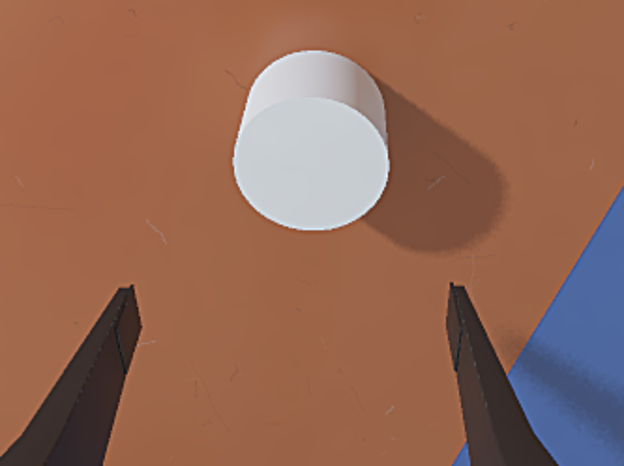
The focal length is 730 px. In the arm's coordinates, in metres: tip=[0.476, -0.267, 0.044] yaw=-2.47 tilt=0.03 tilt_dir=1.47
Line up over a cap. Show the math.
Cap: at (313, 143)
Spot straight below the gripper: (304, 186)
Offset right in the picture ≈ 0.002 m
Offset up in the picture ≈ 0.014 m
Picture right, in the arm's axes = (cos(yaw), sin(yaw)) = (cos(-2.47), sin(-2.47)) = (-0.783, -0.622)
Picture up, in the arm's axes = (-sin(yaw), cos(yaw)) = (0.622, -0.783)
Move = offset right × picture right + offset up × picture up = 0.002 × (-0.783, -0.622) + 0.014 × (0.622, -0.783) = (0.007, -0.012) m
Goal = tip + move = (0.476, -0.267) + (0.007, -0.012) = (0.483, -0.279) m
Distance to move = √(0.007² + (-0.012)²) = 0.014 m
Lined up already (within 0.02 m)? 0.014 < 0.02, so yes
